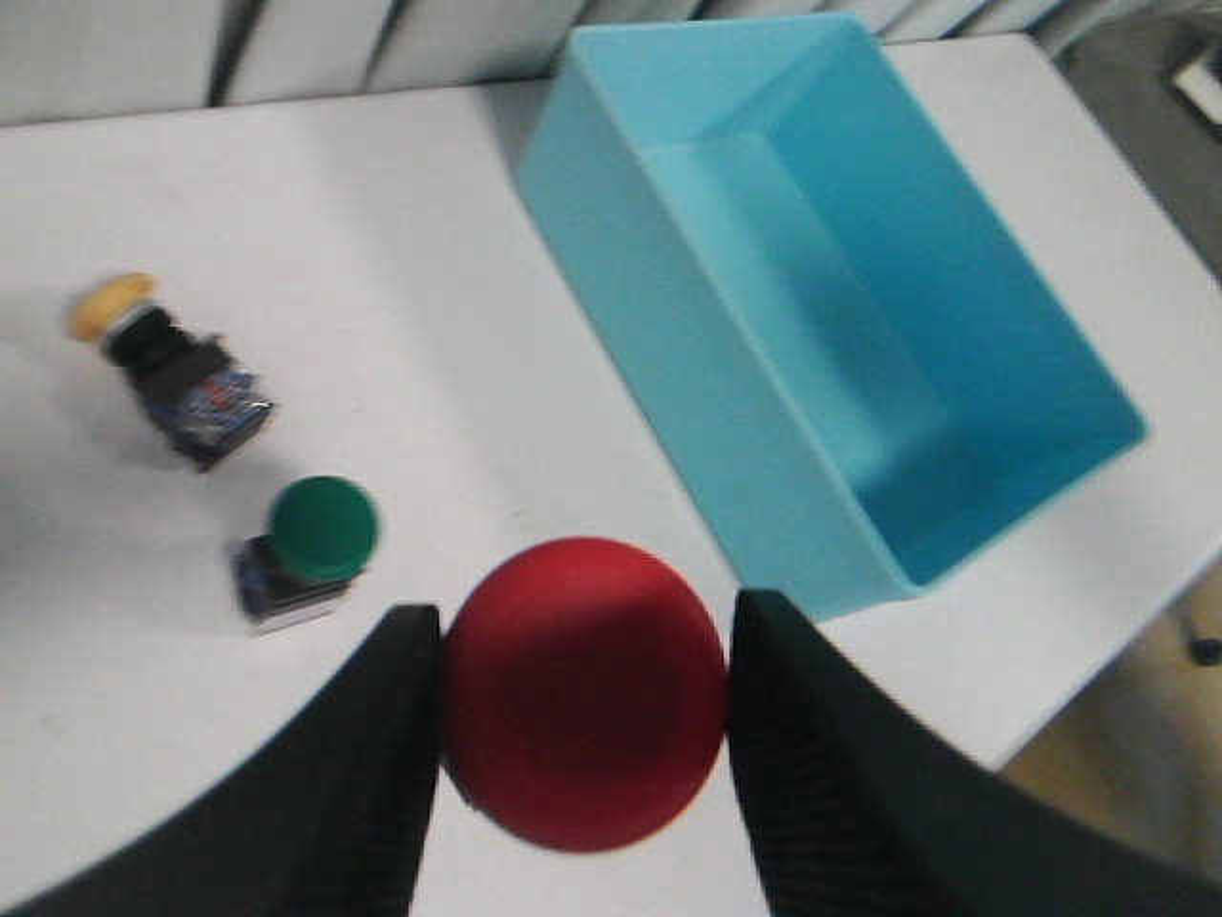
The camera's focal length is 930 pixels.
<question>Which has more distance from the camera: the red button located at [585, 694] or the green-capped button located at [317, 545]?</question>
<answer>The green-capped button sits farther back.</answer>
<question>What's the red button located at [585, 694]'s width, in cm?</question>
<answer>Somewhere near 3.5cm.</answer>
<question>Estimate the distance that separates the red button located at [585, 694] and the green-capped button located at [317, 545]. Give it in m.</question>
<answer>Approximately 0.228m.</answer>
